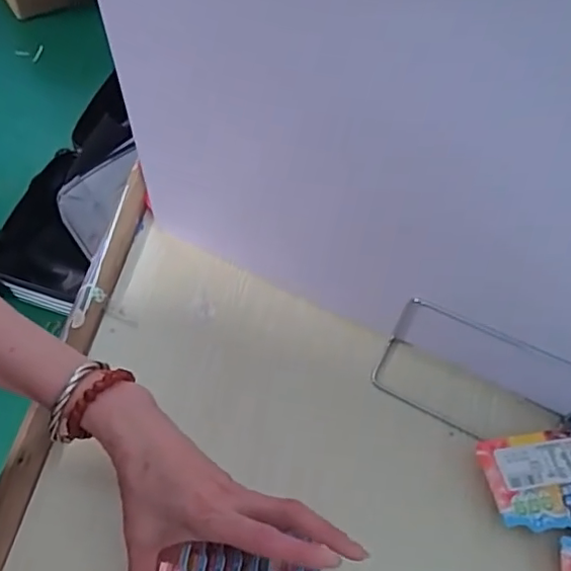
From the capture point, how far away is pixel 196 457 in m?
0.37

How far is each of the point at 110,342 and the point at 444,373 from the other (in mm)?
282

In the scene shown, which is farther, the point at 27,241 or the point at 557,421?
the point at 27,241

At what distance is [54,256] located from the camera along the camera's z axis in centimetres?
121.9

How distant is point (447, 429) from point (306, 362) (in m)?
0.13

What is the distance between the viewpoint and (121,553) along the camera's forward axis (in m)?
0.42

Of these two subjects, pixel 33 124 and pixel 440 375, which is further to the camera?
pixel 33 124

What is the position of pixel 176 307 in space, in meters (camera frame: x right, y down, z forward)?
(-0.099, 0.021, 0.512)

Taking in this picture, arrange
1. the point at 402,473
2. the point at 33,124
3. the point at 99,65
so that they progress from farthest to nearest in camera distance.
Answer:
the point at 33,124 > the point at 99,65 > the point at 402,473

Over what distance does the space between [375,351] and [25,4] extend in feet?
5.68

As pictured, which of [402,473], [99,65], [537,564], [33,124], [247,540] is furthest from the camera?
[33,124]

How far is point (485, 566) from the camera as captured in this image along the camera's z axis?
0.43 meters

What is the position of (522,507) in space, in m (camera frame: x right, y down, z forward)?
(0.167, 0.159, 0.420)

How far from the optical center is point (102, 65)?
160.8cm

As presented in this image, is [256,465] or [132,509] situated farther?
[256,465]

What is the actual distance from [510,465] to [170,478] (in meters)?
0.25

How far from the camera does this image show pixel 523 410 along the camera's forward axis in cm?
47.3

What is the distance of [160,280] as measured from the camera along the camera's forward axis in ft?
1.73

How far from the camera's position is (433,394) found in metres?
0.48

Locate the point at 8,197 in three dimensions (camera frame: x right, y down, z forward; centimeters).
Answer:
(-92.3, -28.8, 187.5)

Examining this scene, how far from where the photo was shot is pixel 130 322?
1.627 feet

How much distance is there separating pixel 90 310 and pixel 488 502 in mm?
353
